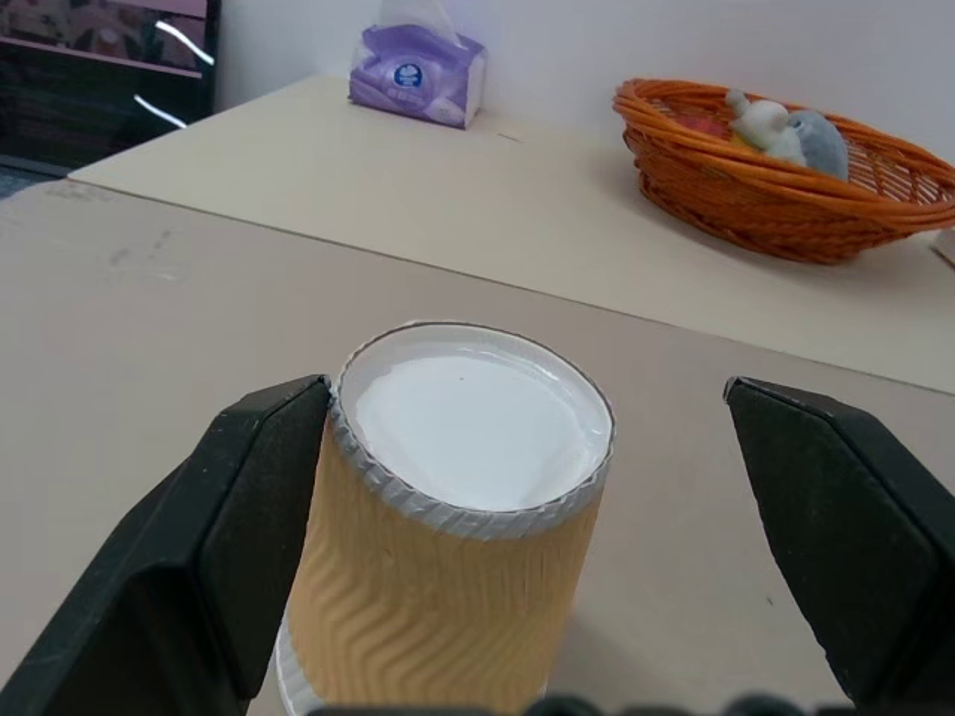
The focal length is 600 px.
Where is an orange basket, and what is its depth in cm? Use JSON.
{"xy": [773, 208], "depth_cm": 41.1}
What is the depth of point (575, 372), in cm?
12.4
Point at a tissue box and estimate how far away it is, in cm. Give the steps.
Pixel: (409, 70)
Opposite edges: (409, 115), (429, 29)
Span in pixels = √((429 − 409)² + (115 − 29)²) = 88 px
Physical span ≈ 8.5 cm
Depth = focal length × physical span / span in pixels = 600 × 8.5 / 88 = 58.0 cm
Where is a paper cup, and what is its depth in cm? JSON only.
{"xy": [469, 440], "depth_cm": 10.7}
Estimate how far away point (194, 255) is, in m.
0.293
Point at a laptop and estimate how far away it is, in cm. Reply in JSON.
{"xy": [143, 60], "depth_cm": 65.5}
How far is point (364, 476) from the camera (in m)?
0.097
